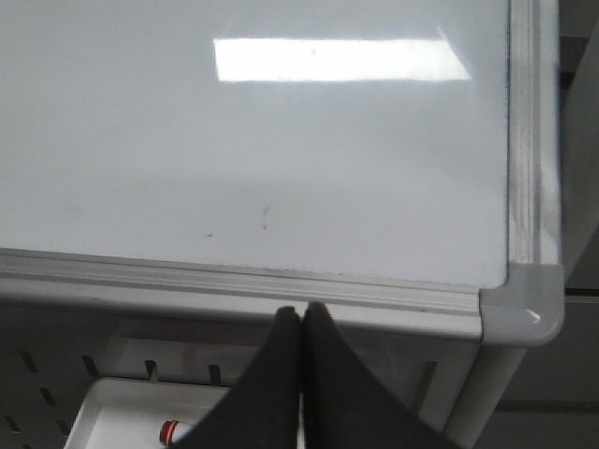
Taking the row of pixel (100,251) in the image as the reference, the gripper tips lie below it.
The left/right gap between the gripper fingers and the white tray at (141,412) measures 10.5 cm to the left.
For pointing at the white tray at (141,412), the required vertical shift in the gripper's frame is down.
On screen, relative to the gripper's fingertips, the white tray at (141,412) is lower.
